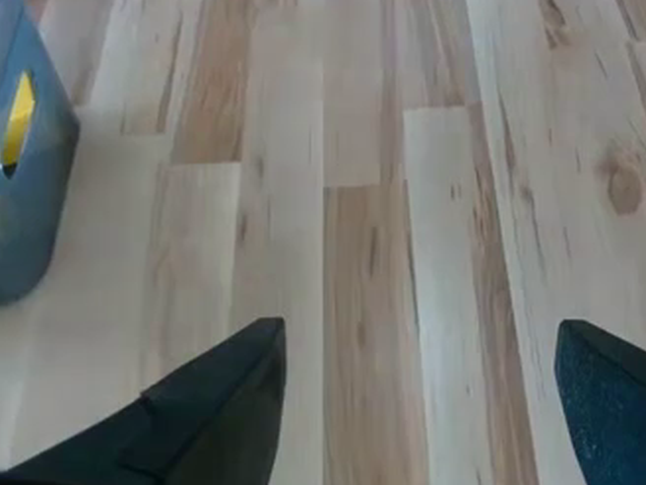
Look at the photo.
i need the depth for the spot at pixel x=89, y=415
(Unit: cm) 28.9 centimeters
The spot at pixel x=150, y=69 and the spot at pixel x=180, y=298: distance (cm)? 15.2 centimeters
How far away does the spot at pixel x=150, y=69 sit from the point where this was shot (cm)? 38.6 centimeters
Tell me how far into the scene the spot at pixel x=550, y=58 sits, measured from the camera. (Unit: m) 0.361 meters
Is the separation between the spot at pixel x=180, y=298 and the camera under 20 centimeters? no
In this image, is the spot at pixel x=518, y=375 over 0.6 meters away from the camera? no
